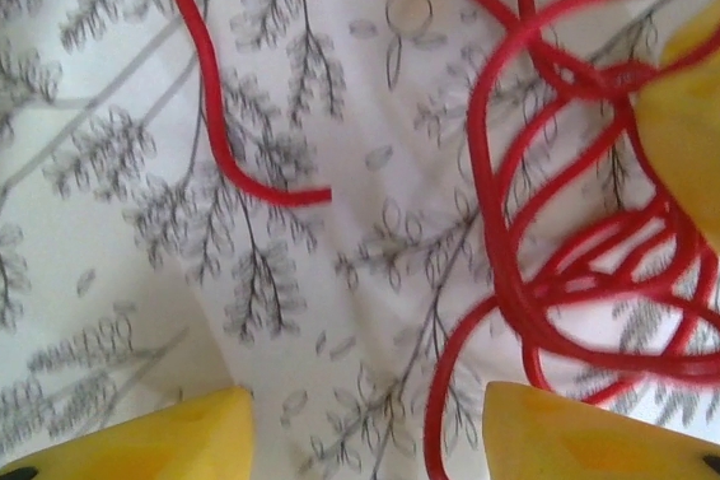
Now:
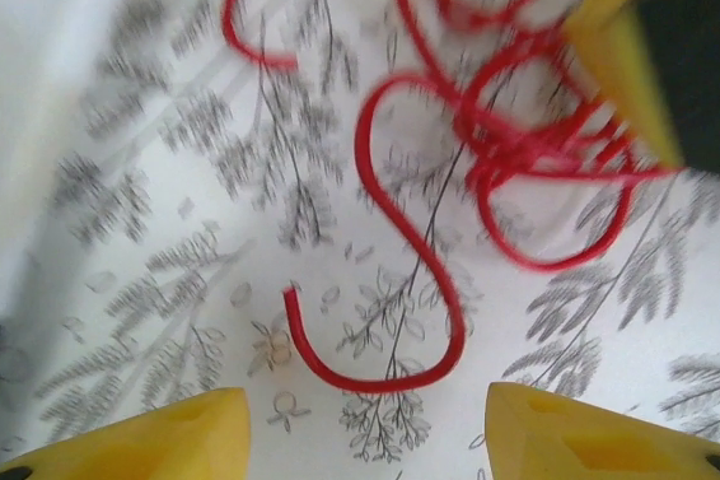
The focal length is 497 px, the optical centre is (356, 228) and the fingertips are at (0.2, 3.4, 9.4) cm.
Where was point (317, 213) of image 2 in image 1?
[279, 292]
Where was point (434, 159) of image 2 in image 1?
[441, 224]
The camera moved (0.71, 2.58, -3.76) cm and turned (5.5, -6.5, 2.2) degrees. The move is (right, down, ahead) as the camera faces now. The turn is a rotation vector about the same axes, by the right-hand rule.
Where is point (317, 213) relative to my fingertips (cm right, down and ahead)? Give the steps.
Match in image 1: (279, 292)
Lens distortion: small
Corrected for the turn = (279, 292) rotated by (-5.5, 6.5, -2.2) degrees = (339, 342)
Parallax in y = 342 - 213 = 129 px
Pixels from centre = 342 - 228 = 114 px
Depth = (focal length * move down - pixels from centre * move ahead) / parallax = (497 * 2.58 - 114 * (-3.76)) / 129 = (1282.26 - (-428.64)) / 129 = 1710.9 / 129 = 13.3 cm
Right of the camera = (x - centre x) * depth / focal length = (317 - 356) * 13.3 / 497 = -1.0 cm
Down from the camera = (y - centre y) * depth / focal length = (213 - 228) * 13.3 / 497 = -0.4 cm
Offset = (right, down, depth) - fingertips = (-1.0, -0.4, 13.3) - (0.2, 3.4, 9.4) = (-1.2, -3.8, 3.9) cm
Between the fingers? no
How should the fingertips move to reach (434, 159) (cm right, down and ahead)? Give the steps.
Match in image 1: (441, 224)
Lens distortion: small
Corrected for the turn = (441, 224) rotated by (-5.5, 6.5, -2.2) degrees = (502, 268)
Parallax in y = 268 - 159 = 109 px
Pixels from centre = 268 - 228 = 40 px
Depth = (focal length * move down - pixels from centre * move ahead) / parallax = (497 * 2.58 - 40 * (-3.76)) / 109 = (1282.26 - (-150.4)) / 109 = 1432.66 / 109 = 13.1 cm
Right of the camera = (x - centre x) * depth / focal length = (434 - 356) * 13.1 / 497 = 2.1 cm
Down from the camera = (y - centre y) * depth / focal length = (159 - 228) * 13.1 / 497 = -1.8 cm
Offset = (right, down, depth) - fingertips = (2.1, -1.8, 13.1) - (0.2, 3.4, 9.4) = (1.9, -5.2, 3.7) cm
Between the fingers? no
